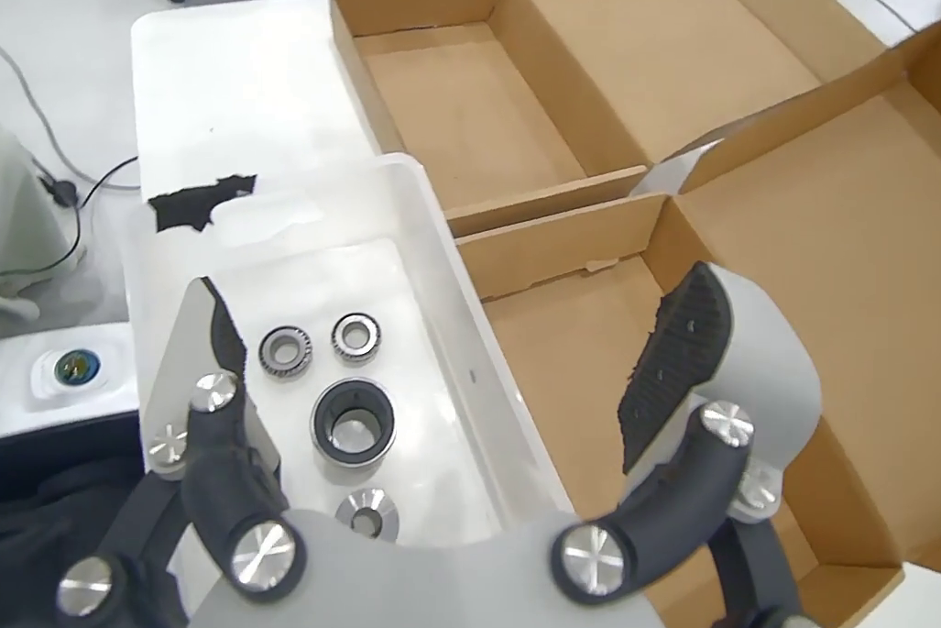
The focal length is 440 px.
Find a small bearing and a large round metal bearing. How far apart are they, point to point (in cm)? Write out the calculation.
Small bearing: at (285, 350), depth ~ 33.0 cm
Large round metal bearing: at (355, 411), depth ~ 30.7 cm
Gap across the image ~ 6.9 cm
Depth gap = 33.0 - 30.7 = 2.3 cm
Total distance = sqrt(gap across the image**2 + depth gap**2) = sqrt(6.9**2 + 2.3**2) = 7.3 cm
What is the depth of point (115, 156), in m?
1.039
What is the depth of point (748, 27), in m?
0.438
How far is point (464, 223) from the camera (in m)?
0.337
